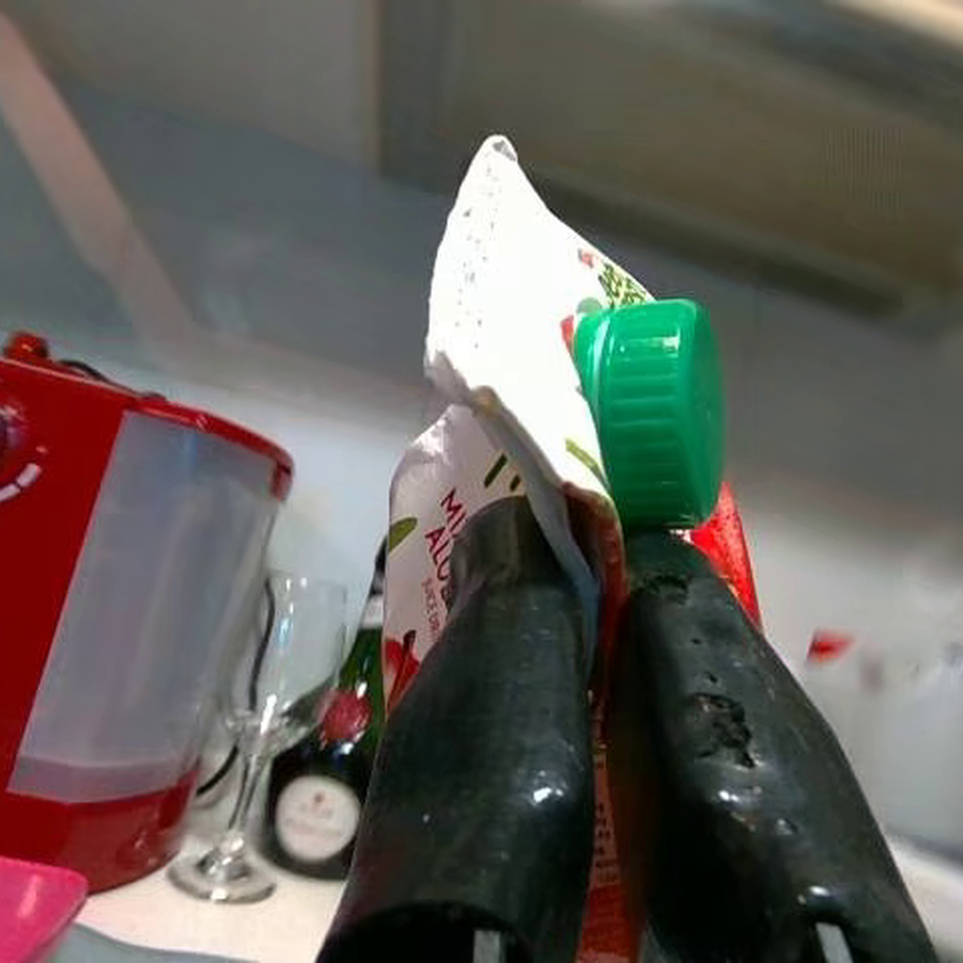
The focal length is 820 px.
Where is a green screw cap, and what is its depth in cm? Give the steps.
Location: (649, 412)
Endpoints: (634, 303), (688, 528)
Span in pixels = √((688 − 634)² + (528 − 303)²) = 231 px
True span ≈ 2.7 cm
Depth = focal length × true span / span in pixels = 820 × 2.7 / 231 = 9.6 cm
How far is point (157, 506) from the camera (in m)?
0.46
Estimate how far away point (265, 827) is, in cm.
53.2
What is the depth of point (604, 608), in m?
0.08
